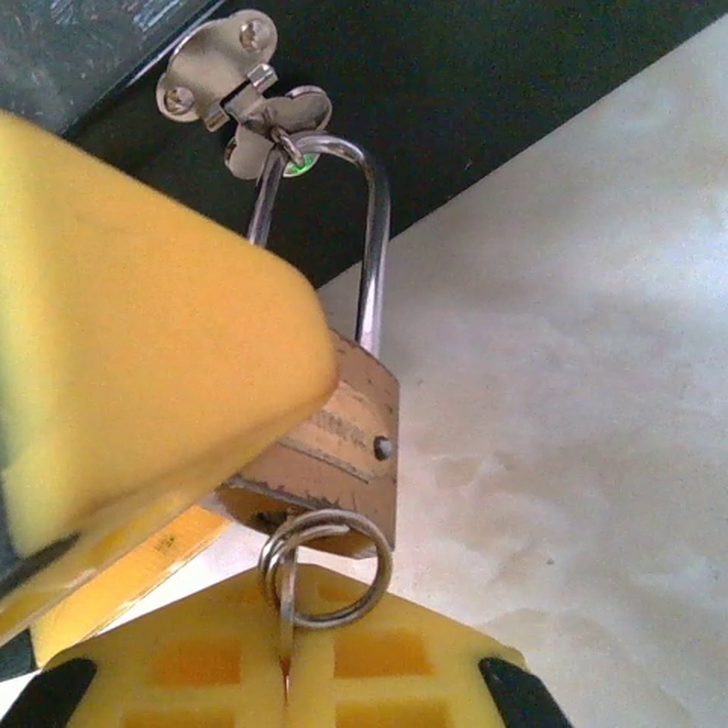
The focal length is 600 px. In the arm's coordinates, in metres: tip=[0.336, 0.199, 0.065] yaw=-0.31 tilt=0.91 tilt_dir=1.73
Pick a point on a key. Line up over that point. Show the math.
Key: pixel (284, 607)
Where the gripper would land: (399, 589)
Offset right in the image ≈ 0.012 m (measured parallel to the ground, though from here the point appears left of the landing spot)
Offset up in the image ≈ 0.000 m
Image right, in the arm's axes = (cos(yaw), sin(yaw)) = (cos(-0.31), sin(-0.31)) = (0.952, -0.305)
Image up, in the arm's axes = (-sin(yaw), cos(yaw)) = (0.305, 0.952)
Move = offset right * image right + offset up * image up = 0.012 * (0.952, -0.305) + 0.000 * (0.305, 0.952) = (0.011, -0.004) m
Goal = tip + move = (0.336, 0.199) + (0.011, -0.004) = (0.347, 0.195) m
Length of the move = sqrt(0.011^2 + (-0.004)^2) = 0.012 m
Lined up before moving (within 0.02 m)? 0.012 < 0.02, so yes
